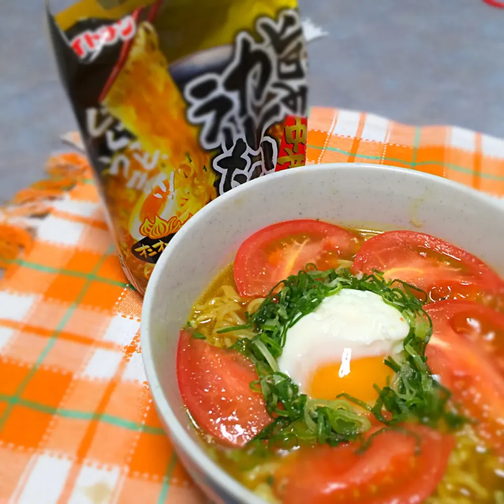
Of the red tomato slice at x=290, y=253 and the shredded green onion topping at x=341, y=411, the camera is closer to the shredded green onion topping.
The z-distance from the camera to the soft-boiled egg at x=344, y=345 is 0.292 meters.
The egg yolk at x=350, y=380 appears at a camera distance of 0.289 meters.
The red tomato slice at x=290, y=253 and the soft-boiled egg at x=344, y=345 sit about 0.058 meters from each other.
